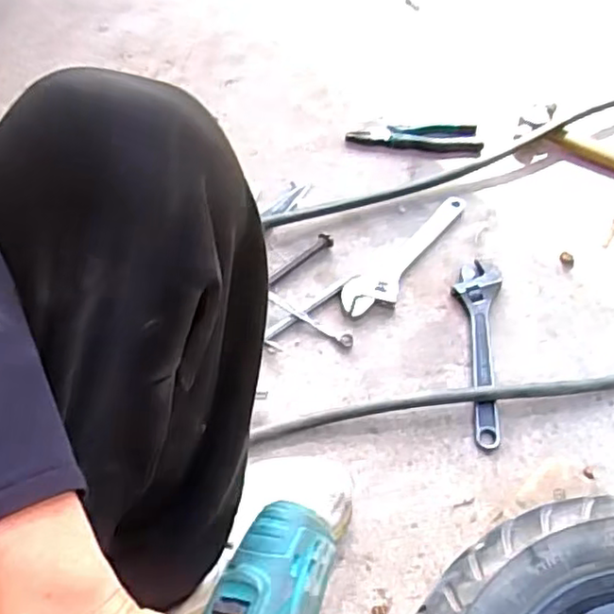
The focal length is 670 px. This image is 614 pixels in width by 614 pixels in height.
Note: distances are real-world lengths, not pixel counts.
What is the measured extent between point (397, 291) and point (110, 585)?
601 mm

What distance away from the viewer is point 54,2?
114.2 cm

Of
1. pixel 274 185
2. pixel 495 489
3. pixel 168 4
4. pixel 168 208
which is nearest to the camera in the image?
pixel 168 208

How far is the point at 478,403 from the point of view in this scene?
73.1 centimetres

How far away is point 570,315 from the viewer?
0.814 meters

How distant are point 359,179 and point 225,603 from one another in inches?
27.53

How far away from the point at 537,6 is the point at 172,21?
714 millimetres

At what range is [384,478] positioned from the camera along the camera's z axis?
700mm

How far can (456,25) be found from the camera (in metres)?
1.337

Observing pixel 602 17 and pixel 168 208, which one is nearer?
pixel 168 208

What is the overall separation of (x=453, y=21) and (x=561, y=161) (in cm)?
52.5

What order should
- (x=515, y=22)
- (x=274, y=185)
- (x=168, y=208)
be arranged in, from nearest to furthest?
(x=168, y=208) < (x=274, y=185) < (x=515, y=22)

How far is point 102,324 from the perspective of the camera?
30.8 centimetres

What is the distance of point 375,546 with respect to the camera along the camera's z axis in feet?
2.163

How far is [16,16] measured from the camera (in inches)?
44.95

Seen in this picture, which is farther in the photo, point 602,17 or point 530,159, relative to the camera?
point 602,17

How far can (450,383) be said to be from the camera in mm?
763

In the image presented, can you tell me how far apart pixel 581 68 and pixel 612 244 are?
806 mm

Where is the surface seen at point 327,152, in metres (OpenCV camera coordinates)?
(0.030, -0.225, 0.972)

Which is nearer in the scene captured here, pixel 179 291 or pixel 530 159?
pixel 179 291

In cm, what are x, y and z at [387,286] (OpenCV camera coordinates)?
(10.0, -2.5, 82.3)

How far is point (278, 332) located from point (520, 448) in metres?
0.300

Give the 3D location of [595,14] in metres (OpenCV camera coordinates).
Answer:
(0.597, -0.605, 1.375)
